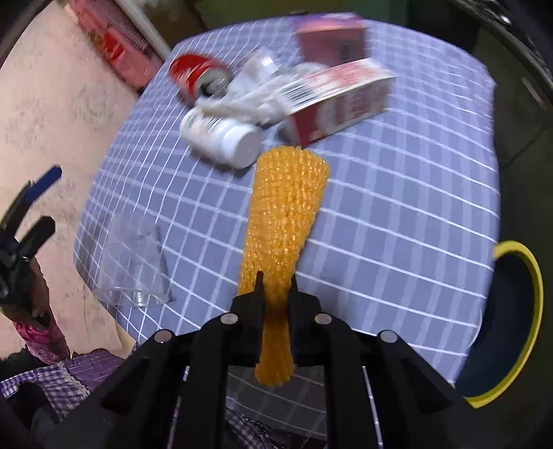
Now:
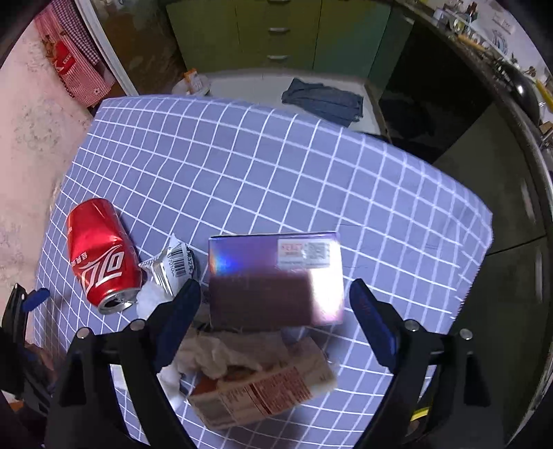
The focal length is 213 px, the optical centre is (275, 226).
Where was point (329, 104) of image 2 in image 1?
hidden
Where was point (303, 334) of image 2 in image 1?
hidden
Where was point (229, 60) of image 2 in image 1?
hidden
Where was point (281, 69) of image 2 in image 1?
hidden
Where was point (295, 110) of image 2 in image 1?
hidden
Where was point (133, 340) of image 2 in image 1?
on the gripper
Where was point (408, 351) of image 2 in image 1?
on the gripper
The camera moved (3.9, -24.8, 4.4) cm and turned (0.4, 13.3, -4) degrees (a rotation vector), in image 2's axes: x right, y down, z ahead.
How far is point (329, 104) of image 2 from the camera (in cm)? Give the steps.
In image 1: hidden, so can't triangulate
Estimated depth ≈ 115.2 cm
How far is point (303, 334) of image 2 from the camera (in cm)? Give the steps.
In image 1: hidden, so can't triangulate
Estimated depth ≈ 17.7 cm
